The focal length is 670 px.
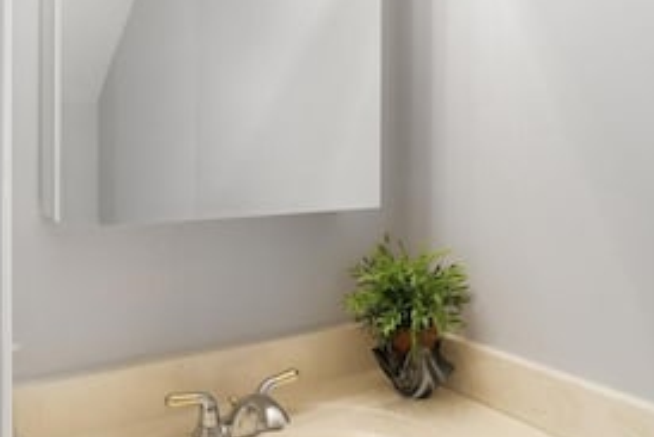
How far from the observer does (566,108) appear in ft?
3.67

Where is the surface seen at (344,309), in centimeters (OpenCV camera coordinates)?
(2, 17, 137)

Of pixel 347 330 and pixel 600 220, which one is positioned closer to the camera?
pixel 600 220

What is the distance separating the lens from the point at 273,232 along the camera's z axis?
1.25 meters

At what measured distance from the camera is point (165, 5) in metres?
1.01

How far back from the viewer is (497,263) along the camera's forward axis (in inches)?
49.4

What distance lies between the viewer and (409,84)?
1374 mm

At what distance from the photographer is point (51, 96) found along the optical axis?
3.07 ft

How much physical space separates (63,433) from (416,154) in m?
0.82

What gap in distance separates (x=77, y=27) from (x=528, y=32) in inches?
28.7

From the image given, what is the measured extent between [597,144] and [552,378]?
0.38m

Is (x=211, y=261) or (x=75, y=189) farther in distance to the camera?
(x=211, y=261)

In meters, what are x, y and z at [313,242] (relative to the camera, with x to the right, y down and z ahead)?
(-0.03, 0.04, 1.31)

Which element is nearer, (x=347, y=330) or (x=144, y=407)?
(x=144, y=407)

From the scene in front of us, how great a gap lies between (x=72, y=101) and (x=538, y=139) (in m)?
0.75

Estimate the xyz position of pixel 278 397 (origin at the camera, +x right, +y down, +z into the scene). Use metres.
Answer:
(-0.10, 0.32, 1.26)

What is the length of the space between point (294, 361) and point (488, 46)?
0.66 m

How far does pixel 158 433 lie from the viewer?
1090 mm

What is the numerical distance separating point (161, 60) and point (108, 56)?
91 millimetres

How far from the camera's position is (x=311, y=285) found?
1317mm

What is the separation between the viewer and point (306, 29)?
1.19 m
